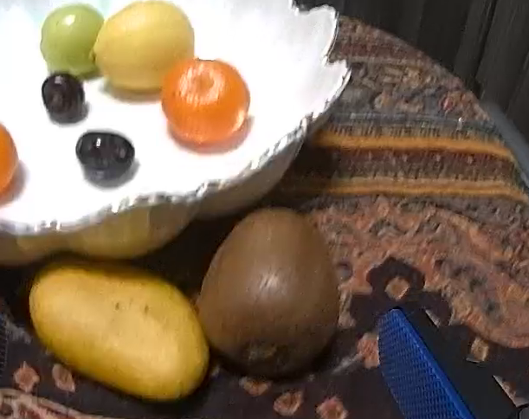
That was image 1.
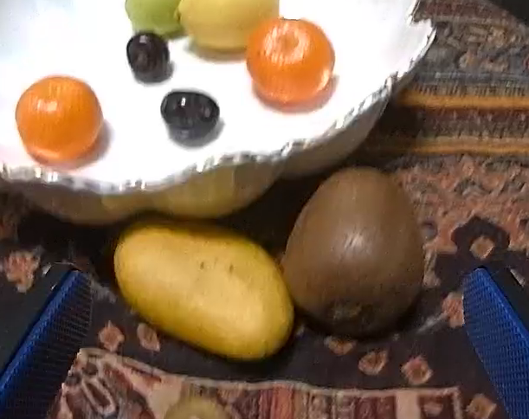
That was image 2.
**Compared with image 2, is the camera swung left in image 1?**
No

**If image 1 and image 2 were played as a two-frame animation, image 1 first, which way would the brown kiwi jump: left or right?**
Right

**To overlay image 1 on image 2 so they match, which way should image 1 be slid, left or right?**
Right

